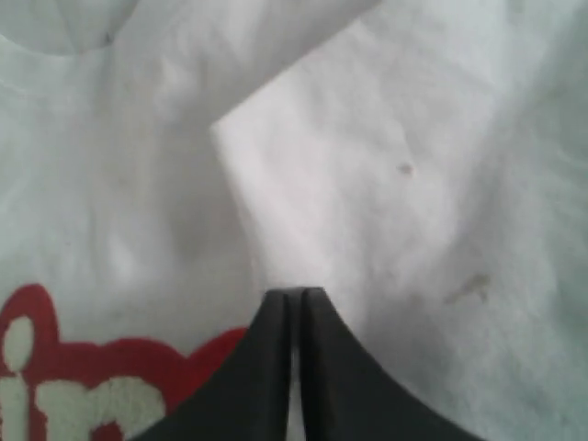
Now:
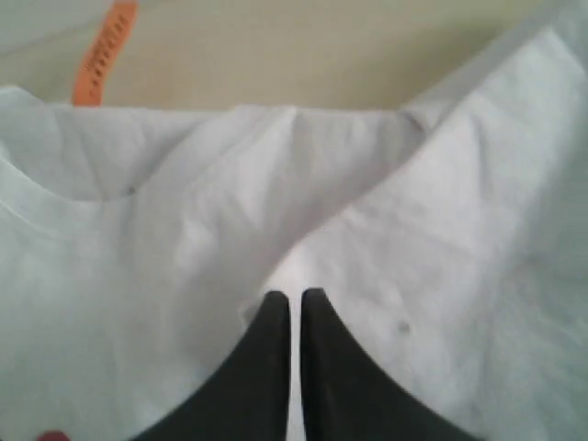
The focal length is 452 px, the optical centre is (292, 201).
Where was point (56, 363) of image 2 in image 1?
[33, 222]
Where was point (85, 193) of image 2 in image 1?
[57, 45]
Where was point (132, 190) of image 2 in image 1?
[109, 40]
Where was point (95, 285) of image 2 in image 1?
[71, 142]
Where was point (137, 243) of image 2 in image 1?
[114, 95]
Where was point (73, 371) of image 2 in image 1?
[51, 229]
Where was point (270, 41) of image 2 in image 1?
out of view
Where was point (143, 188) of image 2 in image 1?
[119, 34]
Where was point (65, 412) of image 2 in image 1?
[44, 268]
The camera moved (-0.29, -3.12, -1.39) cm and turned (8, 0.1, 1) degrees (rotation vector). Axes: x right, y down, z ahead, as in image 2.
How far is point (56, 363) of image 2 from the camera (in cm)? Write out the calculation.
In image 1: (33, 222)
Lens distortion: small
Without the rotation = (33, 222) rotated by (-8, -0.1, -1) degrees = (28, 291)
Parallax in y = 291 - 363 = -72 px
Pixels from centre = 291 - 201 = 90 px
Depth = (focal length * move down - pixels from centre * move ahead) / parallax = (452 * (-3.12) - 90 * (-1.39)) / (-72) = (-1410.24 - (-125.1)) / (-72) = -1285.14 / (-72) = 17.8 cm
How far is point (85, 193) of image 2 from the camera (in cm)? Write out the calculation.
In image 1: (57, 45)
Lens distortion: small
Without the rotation = (57, 45) rotated by (-8, -0.1, -1) degrees = (63, 117)
Parallax in y = 117 - 193 = -76 px
Pixels from centre = 117 - 201 = -84 px
Depth = (focal length * move down - pixels from centre * move ahead) / parallax = (452 * (-3.12) - (-84) * (-1.39)) / (-76) = (-1410.24 - 116.76) / (-76) = -1527 / (-76) = 20.1 cm
